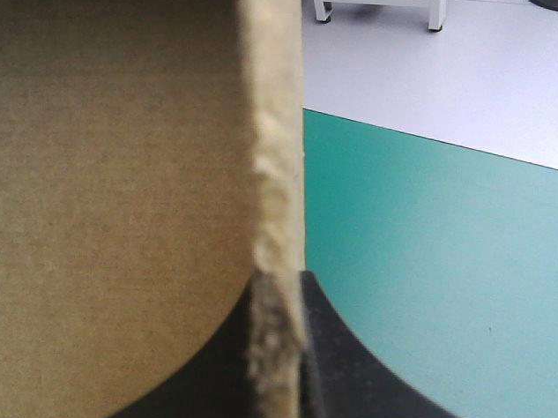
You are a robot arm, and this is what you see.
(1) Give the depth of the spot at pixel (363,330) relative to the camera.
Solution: 0.46 meters
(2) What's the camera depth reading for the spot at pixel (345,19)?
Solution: 2.21 meters
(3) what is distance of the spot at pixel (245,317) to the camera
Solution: 0.09 meters
